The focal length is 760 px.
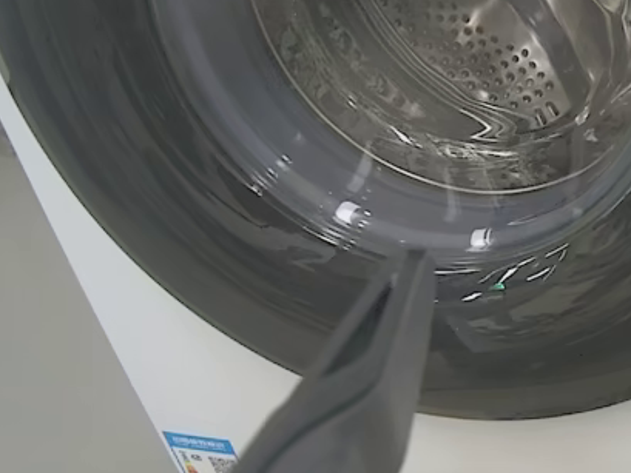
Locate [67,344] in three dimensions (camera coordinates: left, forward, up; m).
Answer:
(0.281, 1.045, -0.124)

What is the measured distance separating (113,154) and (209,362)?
0.18 m

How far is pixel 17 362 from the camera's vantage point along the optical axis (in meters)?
1.04

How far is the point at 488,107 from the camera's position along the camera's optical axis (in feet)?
1.43

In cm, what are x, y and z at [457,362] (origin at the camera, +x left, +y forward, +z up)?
(-8.2, 45.5, -7.6)

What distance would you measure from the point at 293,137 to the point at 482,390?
7.58 inches

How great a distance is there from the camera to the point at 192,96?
47.7cm

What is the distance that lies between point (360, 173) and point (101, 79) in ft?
0.50

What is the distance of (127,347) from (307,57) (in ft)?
0.90

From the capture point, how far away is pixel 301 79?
1.582 feet

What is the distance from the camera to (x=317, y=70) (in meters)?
0.47

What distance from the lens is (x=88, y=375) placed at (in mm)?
975

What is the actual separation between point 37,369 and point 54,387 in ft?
0.17

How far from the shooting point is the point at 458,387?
0.46 meters

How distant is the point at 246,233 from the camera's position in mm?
488

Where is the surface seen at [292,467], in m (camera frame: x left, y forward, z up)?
(0.002, 0.073, -0.020)

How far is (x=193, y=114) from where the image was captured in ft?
1.57
